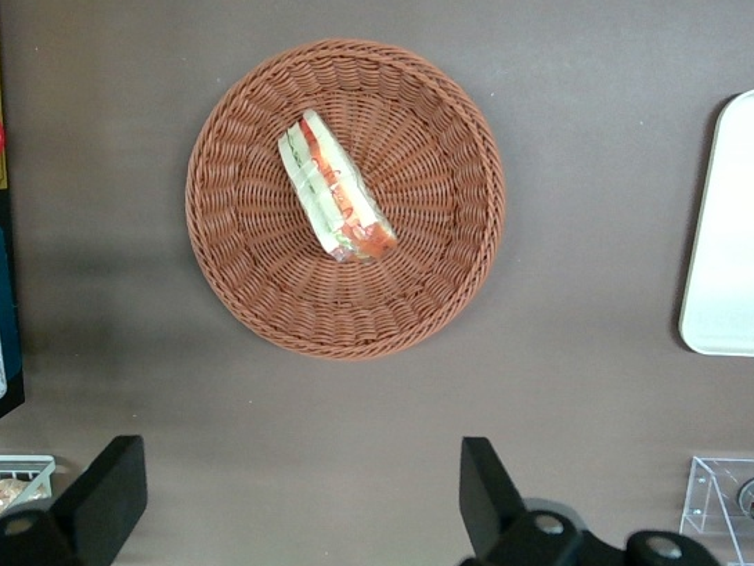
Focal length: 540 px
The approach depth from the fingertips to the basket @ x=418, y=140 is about 0.374 m.
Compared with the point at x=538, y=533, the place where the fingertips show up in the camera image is higher.
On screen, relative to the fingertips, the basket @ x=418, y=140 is higher.
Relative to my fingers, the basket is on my right.
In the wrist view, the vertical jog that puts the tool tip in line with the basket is 0.119 m up.
